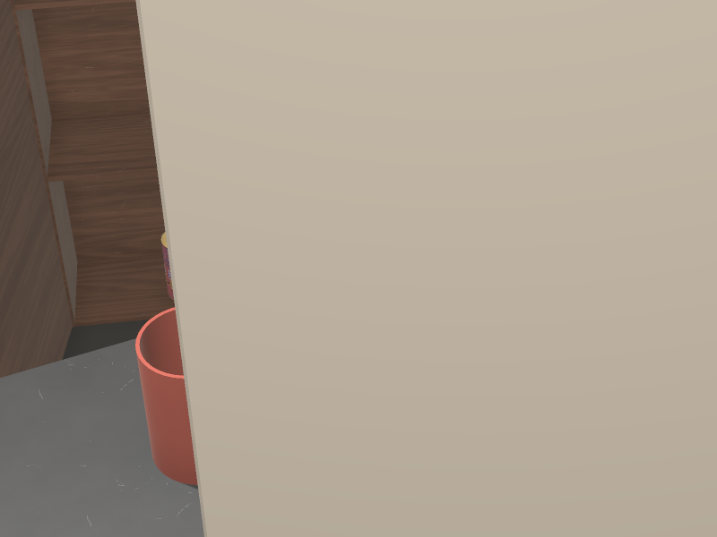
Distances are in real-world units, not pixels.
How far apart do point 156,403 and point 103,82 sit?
131.3 centimetres

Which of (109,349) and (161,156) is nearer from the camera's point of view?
(161,156)

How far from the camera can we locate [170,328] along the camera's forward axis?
43.03 inches

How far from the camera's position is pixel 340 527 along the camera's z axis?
635mm

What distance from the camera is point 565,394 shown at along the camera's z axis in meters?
0.575

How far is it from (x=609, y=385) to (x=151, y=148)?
5.698 feet

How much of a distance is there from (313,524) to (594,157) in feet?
0.754

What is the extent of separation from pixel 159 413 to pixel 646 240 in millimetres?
605

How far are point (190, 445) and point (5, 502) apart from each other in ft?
0.501

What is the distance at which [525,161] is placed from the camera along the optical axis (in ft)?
1.654

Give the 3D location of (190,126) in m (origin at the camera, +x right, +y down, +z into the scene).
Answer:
(-0.060, -0.051, 0.503)

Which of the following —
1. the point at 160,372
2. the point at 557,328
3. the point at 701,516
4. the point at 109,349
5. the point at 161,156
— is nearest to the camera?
the point at 161,156

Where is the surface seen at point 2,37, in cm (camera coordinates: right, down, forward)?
(-49.3, -32.1, 194.6)

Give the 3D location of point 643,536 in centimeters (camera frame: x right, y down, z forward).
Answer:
(12.7, 12.0, 62.7)

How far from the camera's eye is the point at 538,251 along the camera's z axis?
52.9cm

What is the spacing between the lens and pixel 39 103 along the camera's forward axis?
216.9 centimetres

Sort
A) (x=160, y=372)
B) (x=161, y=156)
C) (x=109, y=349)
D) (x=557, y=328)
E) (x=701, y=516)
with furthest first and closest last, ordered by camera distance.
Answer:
(x=109, y=349) > (x=160, y=372) > (x=701, y=516) > (x=557, y=328) > (x=161, y=156)

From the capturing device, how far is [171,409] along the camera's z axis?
1047mm

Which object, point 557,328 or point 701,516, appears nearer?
point 557,328

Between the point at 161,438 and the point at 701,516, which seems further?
the point at 161,438

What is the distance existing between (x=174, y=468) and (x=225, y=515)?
0.465 meters

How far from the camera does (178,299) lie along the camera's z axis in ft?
1.821

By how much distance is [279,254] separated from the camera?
0.538 m
